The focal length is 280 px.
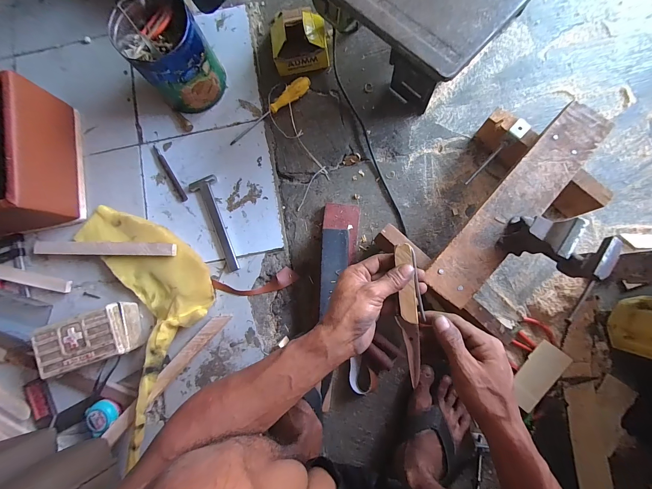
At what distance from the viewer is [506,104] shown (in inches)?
22.98

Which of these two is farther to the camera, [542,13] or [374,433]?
[542,13]

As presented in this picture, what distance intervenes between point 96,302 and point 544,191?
871 millimetres

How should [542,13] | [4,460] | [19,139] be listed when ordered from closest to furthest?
[4,460] → [19,139] → [542,13]

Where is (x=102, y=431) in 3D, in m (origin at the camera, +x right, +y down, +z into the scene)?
(-0.420, 0.352, 0.527)

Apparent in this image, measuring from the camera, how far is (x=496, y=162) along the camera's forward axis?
1.872ft

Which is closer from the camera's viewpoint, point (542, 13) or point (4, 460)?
point (4, 460)

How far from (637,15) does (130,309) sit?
3.950ft

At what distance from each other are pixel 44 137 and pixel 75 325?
39.0 centimetres

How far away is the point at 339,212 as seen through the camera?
0.575m

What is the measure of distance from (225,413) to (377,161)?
514 mm

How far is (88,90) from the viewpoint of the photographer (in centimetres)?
67.1

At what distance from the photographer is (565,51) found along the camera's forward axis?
23.19 inches

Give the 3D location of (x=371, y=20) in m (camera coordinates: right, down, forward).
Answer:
(0.061, -0.299, 0.375)

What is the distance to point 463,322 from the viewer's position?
0.334 metres

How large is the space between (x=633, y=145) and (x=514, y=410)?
61.1cm

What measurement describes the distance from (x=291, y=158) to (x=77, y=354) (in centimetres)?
54.9

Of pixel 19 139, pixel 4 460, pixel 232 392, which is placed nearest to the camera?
pixel 232 392

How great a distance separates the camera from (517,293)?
21.53 inches

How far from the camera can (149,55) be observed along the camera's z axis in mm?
536

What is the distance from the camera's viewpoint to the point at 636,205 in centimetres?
54.5

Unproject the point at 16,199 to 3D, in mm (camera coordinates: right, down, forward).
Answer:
(-555, -80, 503)

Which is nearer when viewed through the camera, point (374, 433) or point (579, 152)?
point (579, 152)
